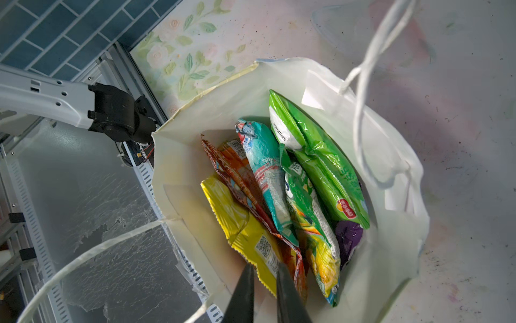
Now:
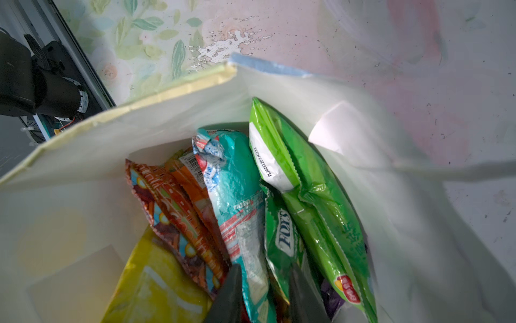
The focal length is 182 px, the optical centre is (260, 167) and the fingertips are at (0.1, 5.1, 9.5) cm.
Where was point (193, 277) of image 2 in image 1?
[239, 199]
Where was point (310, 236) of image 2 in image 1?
[315, 176]
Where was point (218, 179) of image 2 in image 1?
[252, 143]
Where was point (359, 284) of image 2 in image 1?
[355, 204]
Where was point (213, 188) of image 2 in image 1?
[249, 149]
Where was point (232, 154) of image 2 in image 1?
[260, 132]
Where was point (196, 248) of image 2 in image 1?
[240, 186]
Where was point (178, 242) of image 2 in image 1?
[229, 180]
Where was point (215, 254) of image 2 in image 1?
[251, 193]
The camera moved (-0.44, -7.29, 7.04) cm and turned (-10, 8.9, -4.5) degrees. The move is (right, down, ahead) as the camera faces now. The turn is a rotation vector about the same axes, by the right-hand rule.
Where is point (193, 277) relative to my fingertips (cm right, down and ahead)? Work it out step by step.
Same point in image 1: (239, 199)
Lens distortion: small
Without the rotation = (239, 199) rotated by (10, -8.9, 4.5) degrees = (209, 164)
Shift in y = 164 - 277 = -113 px
Pixels from centre = 164 - 167 = -3 px
Depth = (focal length * move down - pixels from centre * move ahead) / shift = (182 * (-7.29) - (-3) * 7.04) / (-113) = (-1326.78 - (-21.12)) / (-113) = -1305.66 / (-113) = 11.6 cm
Right of the camera ~ -4.3 cm
Down from the camera ~ 6.5 cm
From the fingertips = (right, down, depth) - fingertips = (-4.3, 6.5, 11.6) - (0.1, 5.1, 9.5) = (-4.4, 1.4, 2.1) cm
Between the fingers? no
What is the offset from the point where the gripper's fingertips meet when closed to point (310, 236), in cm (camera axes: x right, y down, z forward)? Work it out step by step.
Same point in image 1: (315, 176)
Lens distortion: small
Without the rotation = (315, 176) rotated by (10, -8.9, 4.5) degrees = (286, 147)
Shift in y = 147 - 236 = -89 px
Pixels from centre = 147 - 167 = -20 px
Depth = (focal length * move down - pixels from centre * move ahead) / shift = (182 * (-7.29) - (-20) * 7.04) / (-89) = (-1326.78 - (-140.8)) / (-89) = -1185.98 / (-89) = 13.3 cm
Right of the camera ~ 3.7 cm
Down from the camera ~ 4.7 cm
From the fingertips = (right, down, depth) - fingertips = (3.7, 4.7, 13.3) - (0.1, 5.1, 9.5) = (3.6, -0.4, 3.8) cm
Between the fingers? no
